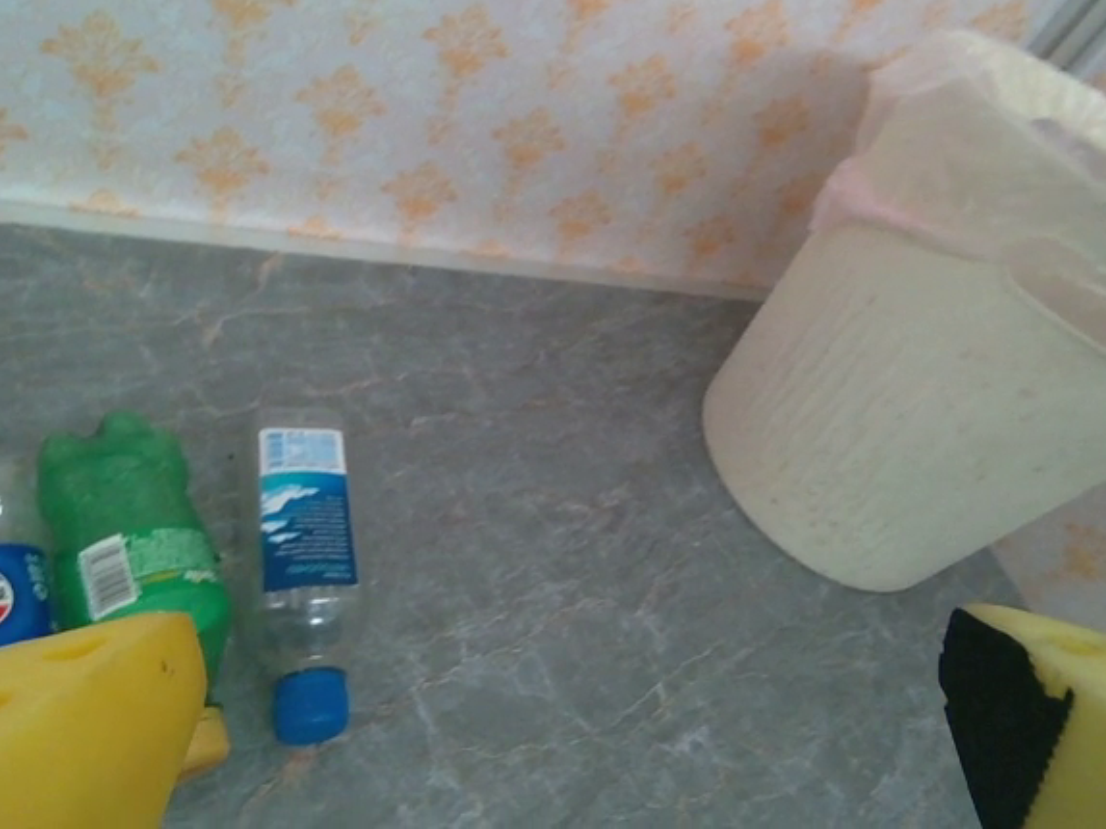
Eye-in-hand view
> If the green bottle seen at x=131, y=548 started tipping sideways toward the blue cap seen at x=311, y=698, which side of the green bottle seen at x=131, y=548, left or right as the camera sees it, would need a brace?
right
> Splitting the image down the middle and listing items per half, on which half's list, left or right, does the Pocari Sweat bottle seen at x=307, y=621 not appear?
right
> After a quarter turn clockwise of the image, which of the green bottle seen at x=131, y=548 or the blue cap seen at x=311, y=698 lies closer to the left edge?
the blue cap
